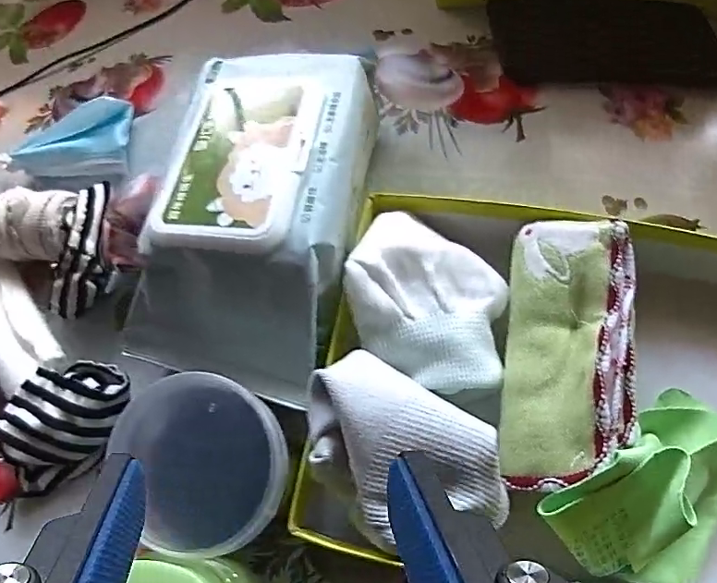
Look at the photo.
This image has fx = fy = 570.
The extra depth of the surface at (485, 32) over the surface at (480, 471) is 0.150 m.
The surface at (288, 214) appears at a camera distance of 0.224 m.
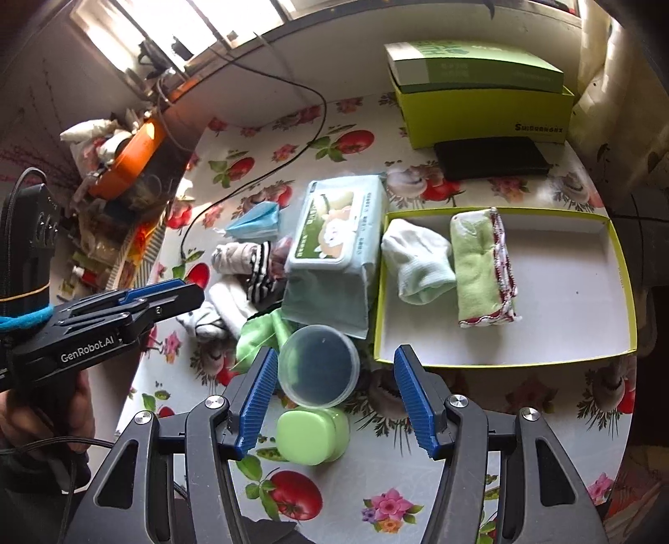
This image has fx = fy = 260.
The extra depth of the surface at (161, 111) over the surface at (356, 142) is 0.058 m.
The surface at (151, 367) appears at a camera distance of 0.370 m.
